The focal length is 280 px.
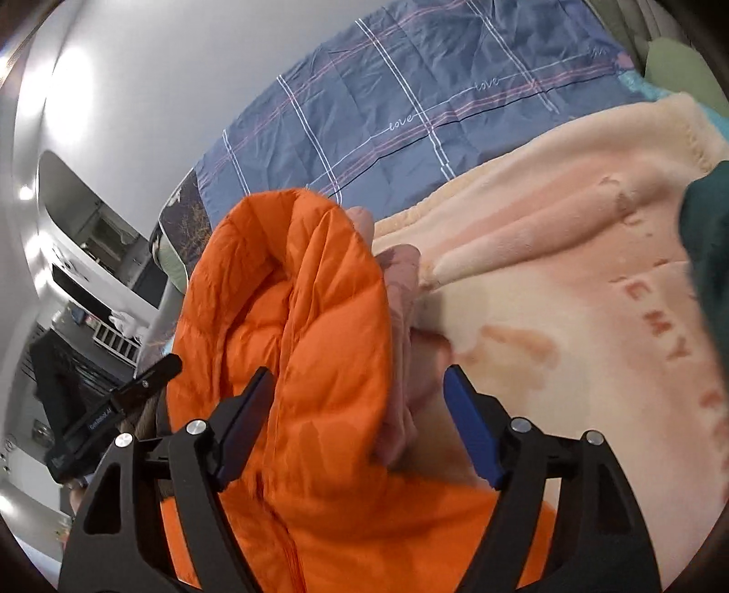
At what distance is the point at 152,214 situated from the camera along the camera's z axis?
1.204 metres

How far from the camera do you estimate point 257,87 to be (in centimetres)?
73.1

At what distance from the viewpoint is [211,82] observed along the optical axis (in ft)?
2.272

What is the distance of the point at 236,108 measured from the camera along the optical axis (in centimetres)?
79.0

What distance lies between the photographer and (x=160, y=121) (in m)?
0.791

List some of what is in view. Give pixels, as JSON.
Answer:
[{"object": "orange padded jacket", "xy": [292, 319]}, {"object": "cream fleece blanket", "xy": [570, 274]}]

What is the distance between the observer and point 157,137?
852mm

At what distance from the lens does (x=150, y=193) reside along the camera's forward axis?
1.095 m

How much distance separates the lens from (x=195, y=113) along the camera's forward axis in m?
0.790
